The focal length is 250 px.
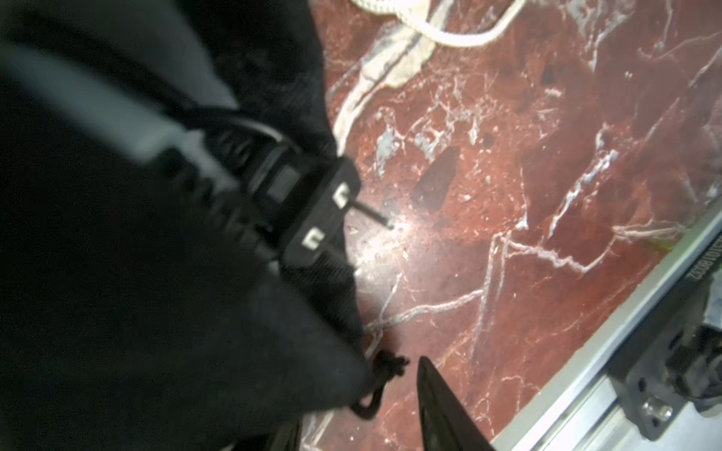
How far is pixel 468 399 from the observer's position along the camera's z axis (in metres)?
0.127

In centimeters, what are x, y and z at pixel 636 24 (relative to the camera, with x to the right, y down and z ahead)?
(13.5, -9.2, 12.3)

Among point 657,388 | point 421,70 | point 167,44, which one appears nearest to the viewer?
point 167,44

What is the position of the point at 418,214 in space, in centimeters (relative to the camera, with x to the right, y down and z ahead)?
(2.4, -0.4, 10.3)

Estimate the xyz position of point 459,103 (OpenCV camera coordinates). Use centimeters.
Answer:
(4.0, -4.5, 10.1)

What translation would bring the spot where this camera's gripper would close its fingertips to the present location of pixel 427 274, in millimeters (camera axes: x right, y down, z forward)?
(29, -30, 13)

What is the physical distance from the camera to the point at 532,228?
123 millimetres

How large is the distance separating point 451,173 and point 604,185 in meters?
0.096

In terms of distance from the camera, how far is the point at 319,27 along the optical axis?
0.082 m

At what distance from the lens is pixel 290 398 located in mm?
75

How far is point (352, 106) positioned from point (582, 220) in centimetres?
13.2

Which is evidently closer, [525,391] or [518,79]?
[518,79]

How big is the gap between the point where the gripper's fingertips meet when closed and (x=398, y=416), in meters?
0.041

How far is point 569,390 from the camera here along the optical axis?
5.88 inches

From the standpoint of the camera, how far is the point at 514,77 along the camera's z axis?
10.7 centimetres

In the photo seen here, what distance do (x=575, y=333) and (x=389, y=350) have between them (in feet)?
0.382

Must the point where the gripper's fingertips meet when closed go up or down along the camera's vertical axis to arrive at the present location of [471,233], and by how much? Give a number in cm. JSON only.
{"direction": "up", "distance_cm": 4.7}

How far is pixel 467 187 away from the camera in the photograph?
0.355ft

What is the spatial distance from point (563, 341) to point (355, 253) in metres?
0.135

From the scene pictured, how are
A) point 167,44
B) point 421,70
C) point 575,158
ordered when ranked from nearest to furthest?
point 167,44
point 421,70
point 575,158

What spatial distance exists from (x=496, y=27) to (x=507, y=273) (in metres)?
0.099

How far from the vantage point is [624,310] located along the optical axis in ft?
0.511

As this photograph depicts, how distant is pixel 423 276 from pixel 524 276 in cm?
5.8

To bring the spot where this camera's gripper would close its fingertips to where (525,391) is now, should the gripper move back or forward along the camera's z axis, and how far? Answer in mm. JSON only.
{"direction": "forward", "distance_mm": 44}

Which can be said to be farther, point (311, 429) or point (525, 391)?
point (525, 391)

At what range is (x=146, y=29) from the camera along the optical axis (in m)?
0.068
